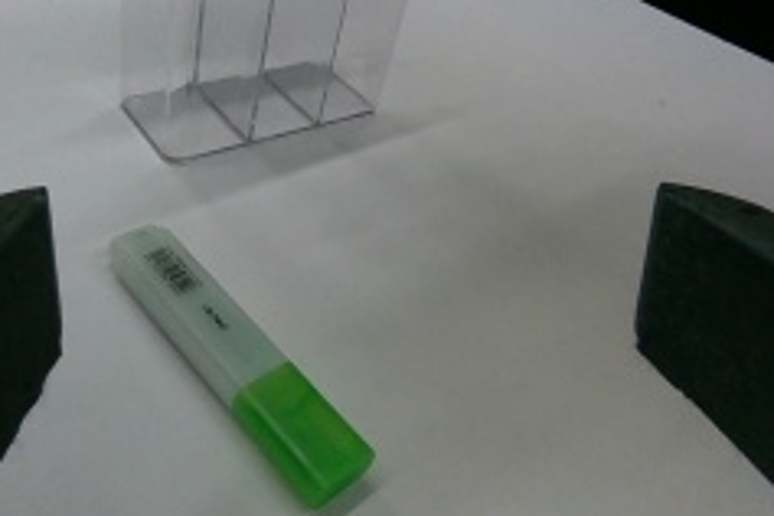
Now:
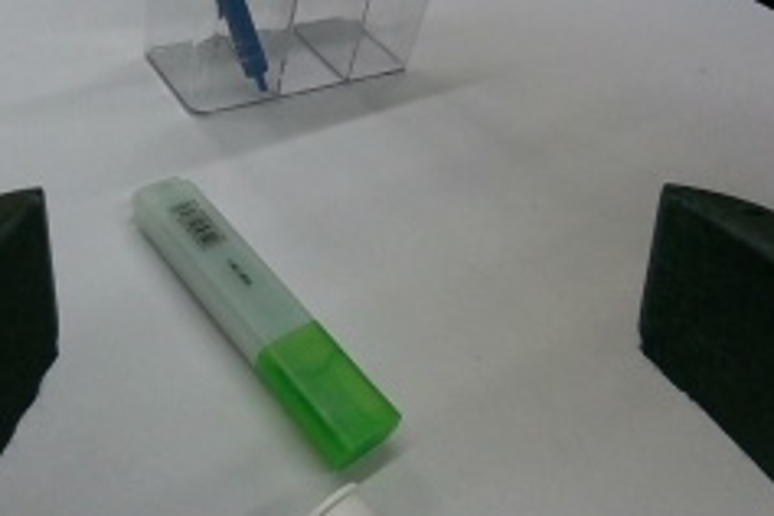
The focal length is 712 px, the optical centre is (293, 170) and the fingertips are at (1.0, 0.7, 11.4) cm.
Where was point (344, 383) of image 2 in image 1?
[318, 423]
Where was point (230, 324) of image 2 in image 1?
[206, 368]
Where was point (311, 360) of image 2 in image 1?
[286, 401]
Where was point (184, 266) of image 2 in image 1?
[160, 313]
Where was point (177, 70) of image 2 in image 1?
[152, 118]
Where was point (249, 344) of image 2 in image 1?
[225, 387]
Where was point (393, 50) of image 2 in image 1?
[362, 93]
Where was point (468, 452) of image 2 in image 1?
[442, 485]
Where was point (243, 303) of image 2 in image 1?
[218, 347]
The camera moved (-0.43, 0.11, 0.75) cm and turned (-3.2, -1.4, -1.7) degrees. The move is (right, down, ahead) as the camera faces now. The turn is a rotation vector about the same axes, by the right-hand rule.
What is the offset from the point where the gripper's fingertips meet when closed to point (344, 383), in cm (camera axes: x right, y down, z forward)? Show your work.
Match in image 1: (318, 423)
Lens distortion: small
Corrected for the turn = (318, 423) rotated by (3.2, 1.4, 1.7) degrees = (328, 380)
Parallax in x = 328 - 344 = -16 px
Pixels from centre = 328 - 293 = 35 px
Depth = (focal length * move right - pixels from centre * move ahead) / parallax = (712 * (-0.43) - 35 * 0.75) / (-16) = (-306.16 - 26.25) / (-16) = -332.41 / (-16) = 20.8 cm
Right of the camera = (x - centre x) * depth / focal length = (344 - 293) * 20.8 / 712 = 1.5 cm
Down from the camera = (y - centre y) * depth / focal length = (383 - 170) * 20.8 / 712 = 6.2 cm
Offset = (right, down, depth) - fingertips = (1.5, 6.2, 20.8) - (1.0, 0.7, 11.4) = (0.5, 5.5, 9.4) cm
If I closed now, would that point be between the fingertips? no
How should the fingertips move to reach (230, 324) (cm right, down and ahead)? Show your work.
Match in image 1: (206, 368)
Lens distortion: small, but the parallax is too slight for a reliable depth
Estimated depth: about 22.2 cm
Right of the camera = (x - centre x) * depth / focal length = (230 - 293) * 22.2 / 712 = -2.0 cm
Down from the camera = (y - centre y) * depth / focal length = (324 - 170) * 22.2 / 712 = 4.8 cm
Offset = (right, down, depth) - fingertips = (-2.0, 4.8, 22.2) - (1.0, 0.7, 11.4) = (-3.0, 4.1, 10.8) cm
If I closed now, would that point be between the fingertips? no
